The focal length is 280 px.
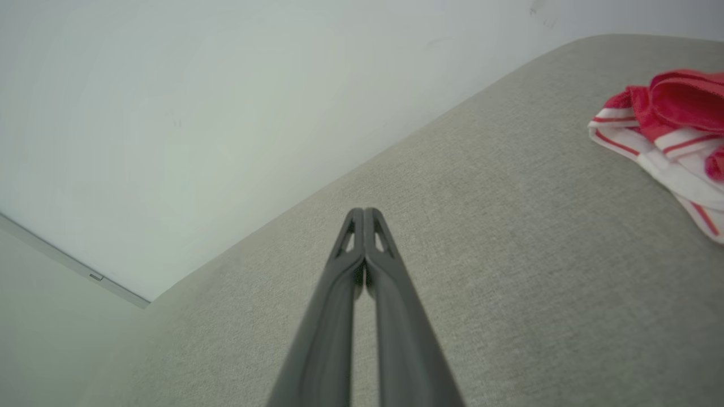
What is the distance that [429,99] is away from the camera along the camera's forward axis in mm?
593

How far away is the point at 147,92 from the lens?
1.910ft

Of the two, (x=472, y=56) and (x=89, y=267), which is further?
(x=89, y=267)

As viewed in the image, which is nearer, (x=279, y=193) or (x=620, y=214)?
(x=620, y=214)

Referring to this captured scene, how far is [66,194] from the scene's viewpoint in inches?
28.12

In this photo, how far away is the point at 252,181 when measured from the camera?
69.7cm

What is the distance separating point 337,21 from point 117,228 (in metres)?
0.822

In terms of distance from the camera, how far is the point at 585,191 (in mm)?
197

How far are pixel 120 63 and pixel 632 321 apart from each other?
837 mm

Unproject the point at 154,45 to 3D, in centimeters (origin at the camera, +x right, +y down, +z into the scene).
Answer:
(-40.9, -31.1, 53.5)

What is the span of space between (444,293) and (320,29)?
0.527m

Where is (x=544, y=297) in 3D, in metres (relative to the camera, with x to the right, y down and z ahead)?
(0.113, 0.059, 0.166)

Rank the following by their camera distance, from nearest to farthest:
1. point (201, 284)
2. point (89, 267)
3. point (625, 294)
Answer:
point (625, 294)
point (201, 284)
point (89, 267)

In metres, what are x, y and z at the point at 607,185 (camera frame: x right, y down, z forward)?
(0.175, -0.011, 0.190)

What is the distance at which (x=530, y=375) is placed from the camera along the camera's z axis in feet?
0.475

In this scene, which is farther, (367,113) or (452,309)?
(367,113)

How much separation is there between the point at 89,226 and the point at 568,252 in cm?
110.1

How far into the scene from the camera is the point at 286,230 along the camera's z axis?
1.457 ft

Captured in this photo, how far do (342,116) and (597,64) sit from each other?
0.438m

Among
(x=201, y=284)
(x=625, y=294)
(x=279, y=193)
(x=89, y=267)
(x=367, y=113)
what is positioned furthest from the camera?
(x=89, y=267)

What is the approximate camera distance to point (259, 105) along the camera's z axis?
0.598 meters

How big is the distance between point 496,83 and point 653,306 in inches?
15.19

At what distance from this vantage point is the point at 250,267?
417mm
